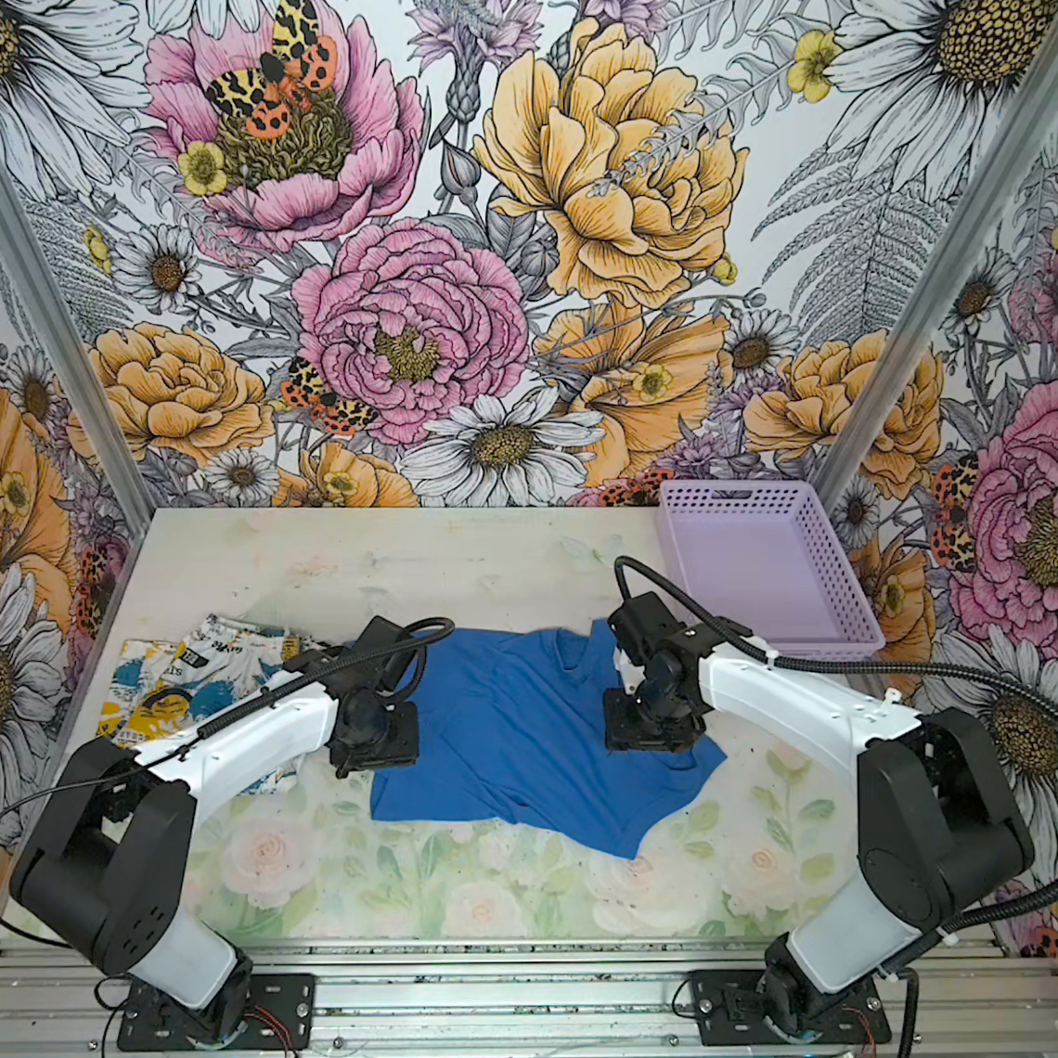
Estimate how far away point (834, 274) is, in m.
0.954
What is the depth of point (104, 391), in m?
1.082
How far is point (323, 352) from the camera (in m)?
1.038
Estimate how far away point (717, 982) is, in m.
0.769
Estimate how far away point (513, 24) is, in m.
0.754
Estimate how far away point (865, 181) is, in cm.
86.5
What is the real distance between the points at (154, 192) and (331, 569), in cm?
56.9
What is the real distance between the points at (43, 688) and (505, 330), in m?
0.823
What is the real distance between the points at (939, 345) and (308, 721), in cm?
98.7
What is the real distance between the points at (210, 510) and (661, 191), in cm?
87.1
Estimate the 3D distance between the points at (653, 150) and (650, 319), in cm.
22.0
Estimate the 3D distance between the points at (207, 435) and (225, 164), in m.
0.423
